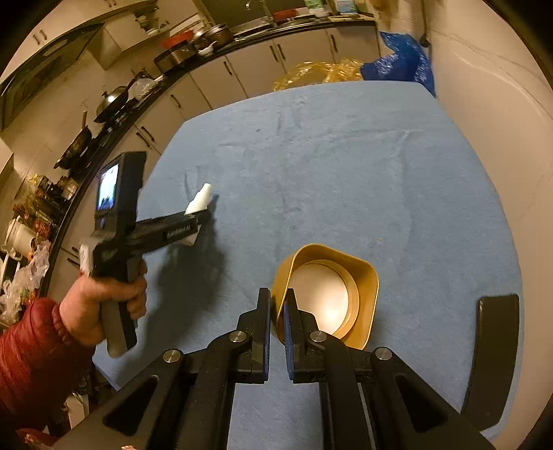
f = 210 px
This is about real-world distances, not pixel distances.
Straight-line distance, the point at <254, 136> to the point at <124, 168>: 0.281 metres.
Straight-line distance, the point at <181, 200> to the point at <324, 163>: 0.257 metres.
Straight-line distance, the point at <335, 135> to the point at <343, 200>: 0.139 metres.
